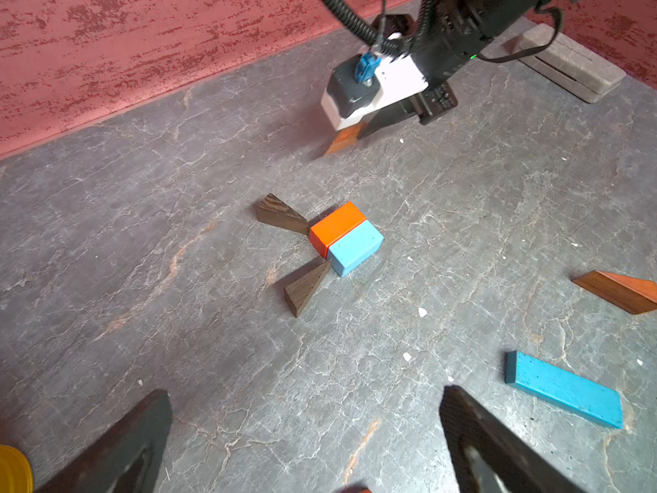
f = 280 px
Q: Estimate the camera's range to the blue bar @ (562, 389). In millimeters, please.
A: Around 254mm.
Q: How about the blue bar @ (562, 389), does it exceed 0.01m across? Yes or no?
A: Yes
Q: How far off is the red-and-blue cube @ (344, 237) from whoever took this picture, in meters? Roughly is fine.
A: About 0.30m.
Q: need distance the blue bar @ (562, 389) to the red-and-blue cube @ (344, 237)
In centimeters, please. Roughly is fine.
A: My estimate is 24cm.
